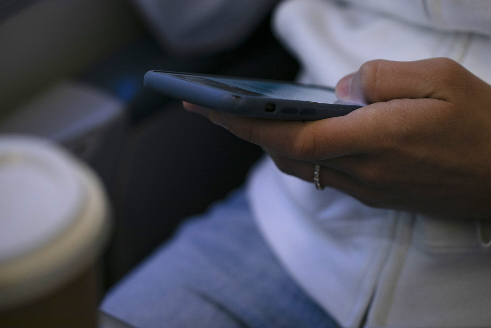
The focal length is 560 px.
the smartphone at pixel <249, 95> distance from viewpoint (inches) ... 9.9
